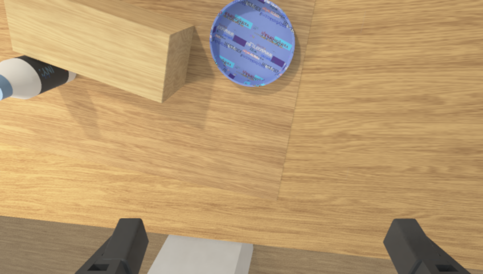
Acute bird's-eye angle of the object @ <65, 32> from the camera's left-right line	15 degrees
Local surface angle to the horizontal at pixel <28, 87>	60 degrees
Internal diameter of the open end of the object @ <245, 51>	0.095 m
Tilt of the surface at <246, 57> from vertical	90 degrees
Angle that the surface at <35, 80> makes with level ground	89 degrees
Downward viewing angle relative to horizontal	58 degrees
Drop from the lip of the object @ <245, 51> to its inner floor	0.014 m
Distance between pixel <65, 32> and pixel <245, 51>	0.202 m
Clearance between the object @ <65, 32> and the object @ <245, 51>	0.027 m
